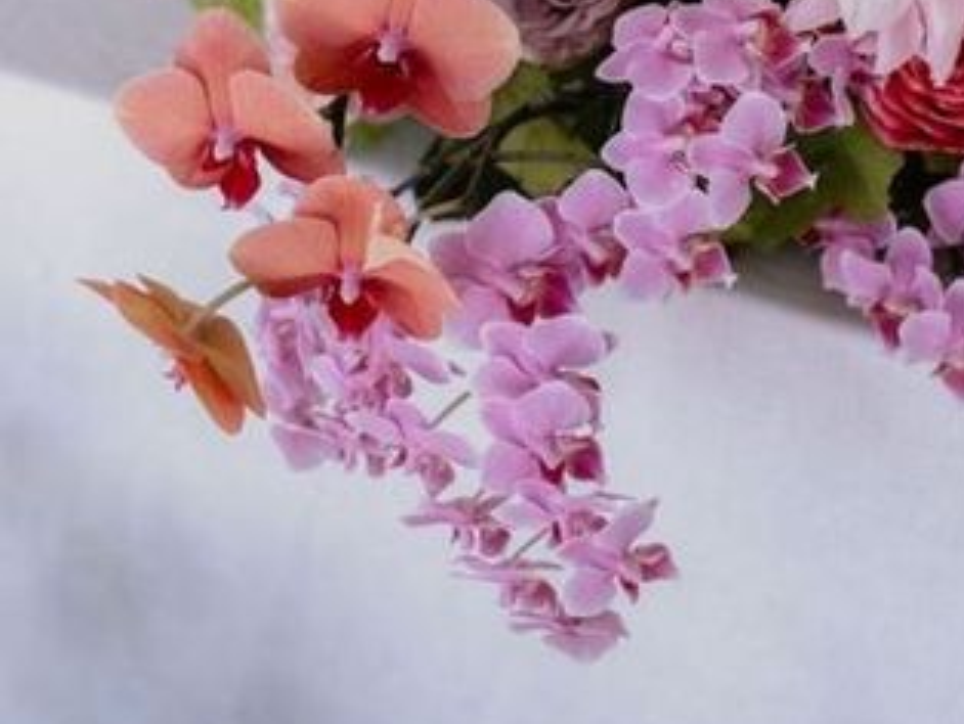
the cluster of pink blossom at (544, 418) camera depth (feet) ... 5.1
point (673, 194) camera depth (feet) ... 5.1
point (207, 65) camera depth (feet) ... 5.0
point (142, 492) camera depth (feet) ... 6.0
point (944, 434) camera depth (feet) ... 5.3
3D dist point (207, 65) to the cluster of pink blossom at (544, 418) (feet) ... 0.6
